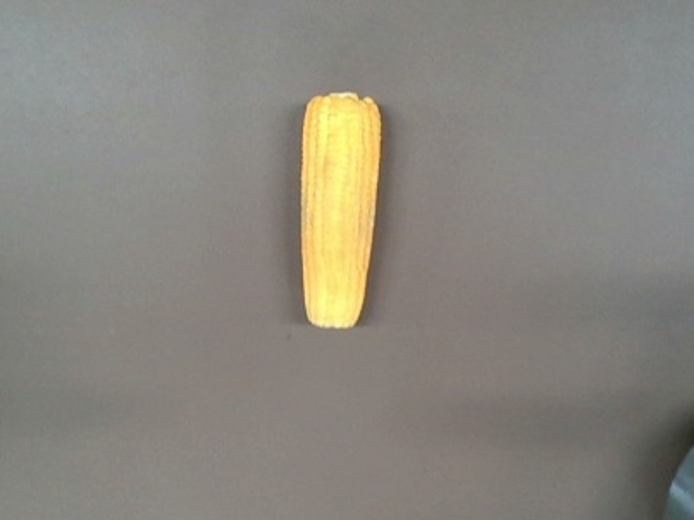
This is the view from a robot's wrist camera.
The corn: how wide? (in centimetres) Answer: 4.9 cm
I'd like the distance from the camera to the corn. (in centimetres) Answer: 42.2 cm
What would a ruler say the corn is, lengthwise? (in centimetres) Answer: 15.3 cm
